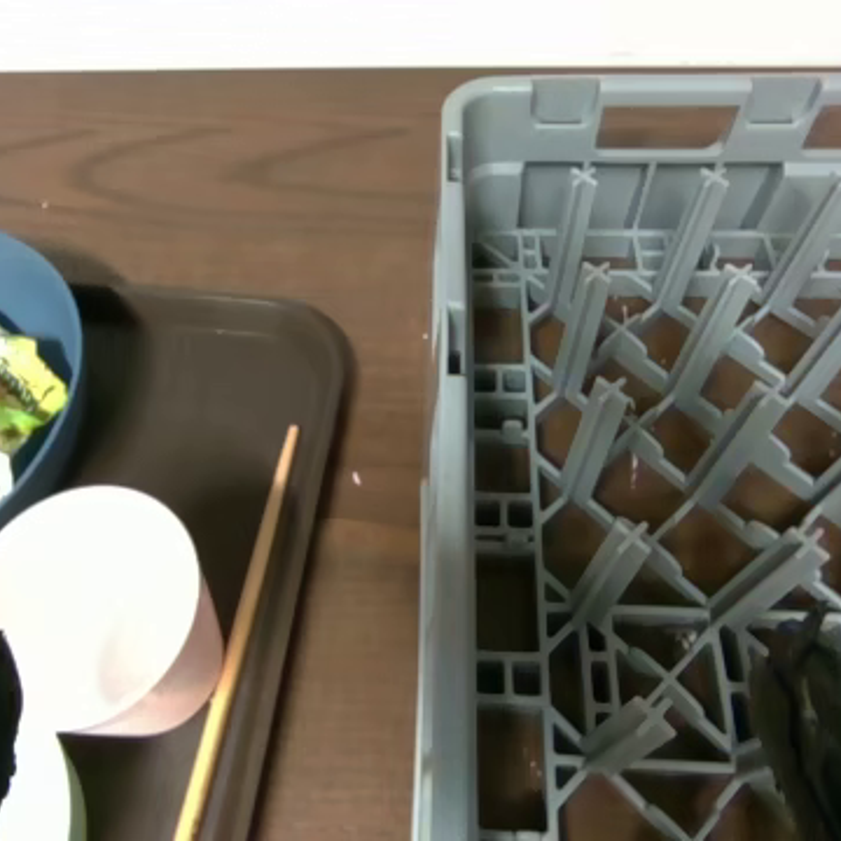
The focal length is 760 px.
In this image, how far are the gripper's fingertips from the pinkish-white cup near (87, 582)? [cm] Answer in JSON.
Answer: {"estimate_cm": 17.0}
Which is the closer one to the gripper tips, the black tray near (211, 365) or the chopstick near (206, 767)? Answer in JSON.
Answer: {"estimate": "chopstick"}
